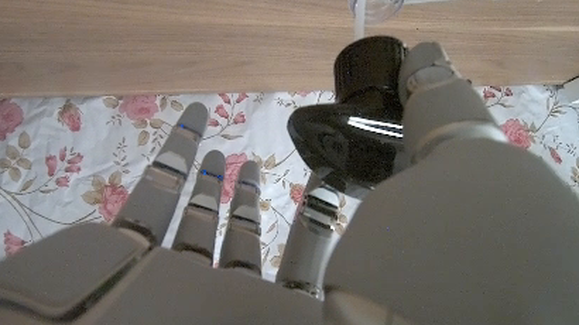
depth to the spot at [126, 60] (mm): 437
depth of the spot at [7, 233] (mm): 443
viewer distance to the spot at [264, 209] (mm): 549
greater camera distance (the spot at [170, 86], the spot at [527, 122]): spot at [527, 122]
